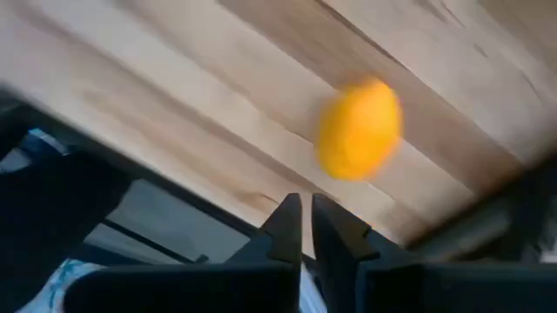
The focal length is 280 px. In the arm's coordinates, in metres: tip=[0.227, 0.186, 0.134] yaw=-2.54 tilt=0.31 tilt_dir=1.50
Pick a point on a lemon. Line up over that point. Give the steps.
Lemon: pixel (359, 129)
Spot straight below the gripper: (331, 82)
Error right in the picture ~ 0.023 m
Error up in the picture ~ -0.018 m
Picture right, in the arm's axes = (cos(yaw), sin(yaw)) = (cos(-2.54), sin(-2.54)) = (-0.824, -0.566)
Picture up, in the arm's axes = (-sin(yaw), cos(yaw)) = (0.566, -0.824)
Move = error right * picture right + error up * picture up = 0.023 * (-0.824, -0.566) + (-0.018) * (0.566, -0.824) = (-0.029, 0.002) m
Target = tip + move = (0.227, 0.186) + (-0.029, 0.002) = (0.198, 0.188) m
Distance to move = sqrt((-0.029)**2 + 0.002**2) = 0.029 m
Lined up before the move (within 0.02 m)? 0.029 >= 0.02, so no
